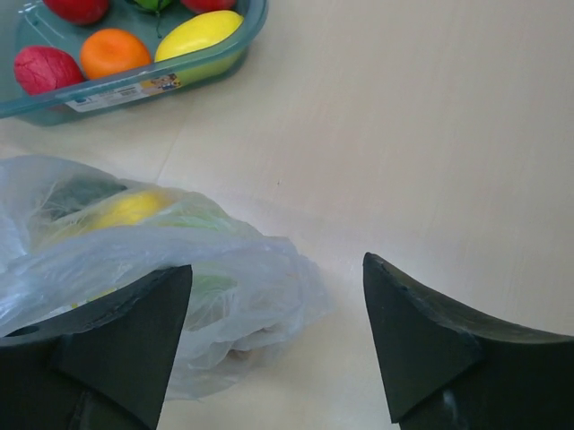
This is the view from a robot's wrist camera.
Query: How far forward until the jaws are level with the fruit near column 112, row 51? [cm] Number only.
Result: 30.9
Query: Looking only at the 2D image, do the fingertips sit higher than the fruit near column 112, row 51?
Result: no
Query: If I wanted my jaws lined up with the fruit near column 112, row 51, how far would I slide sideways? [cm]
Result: 18.8 left
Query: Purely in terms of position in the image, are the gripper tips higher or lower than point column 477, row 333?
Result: higher
